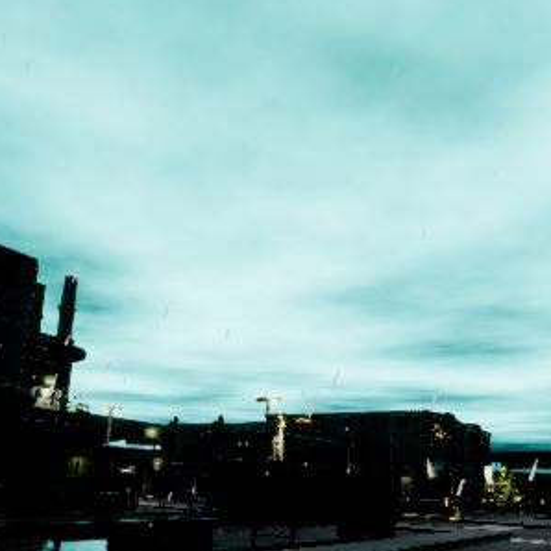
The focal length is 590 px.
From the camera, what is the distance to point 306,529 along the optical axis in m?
36.9

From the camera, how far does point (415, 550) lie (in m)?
27.0

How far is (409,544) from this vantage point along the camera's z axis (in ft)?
93.9

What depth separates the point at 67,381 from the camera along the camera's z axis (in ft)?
177

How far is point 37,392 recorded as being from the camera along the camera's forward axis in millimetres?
51157

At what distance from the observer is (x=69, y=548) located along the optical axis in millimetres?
21331

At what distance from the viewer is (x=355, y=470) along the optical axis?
105 ft
